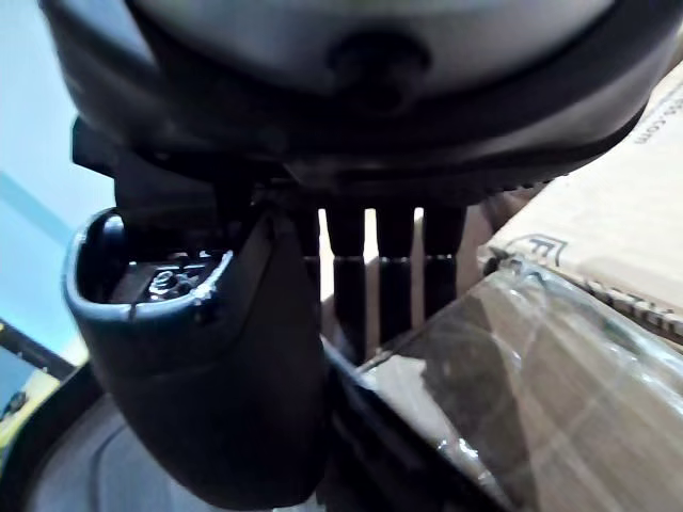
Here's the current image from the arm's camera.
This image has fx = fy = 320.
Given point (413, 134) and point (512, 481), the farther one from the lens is point (512, 481).
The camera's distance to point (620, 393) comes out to 0.081 meters.
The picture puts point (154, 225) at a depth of 0.062 meters.
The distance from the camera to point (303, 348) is 0.072 meters.
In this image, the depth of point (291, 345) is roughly 0.068 meters.
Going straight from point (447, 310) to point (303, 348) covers 0.055 meters.
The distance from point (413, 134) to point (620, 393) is 0.085 meters.
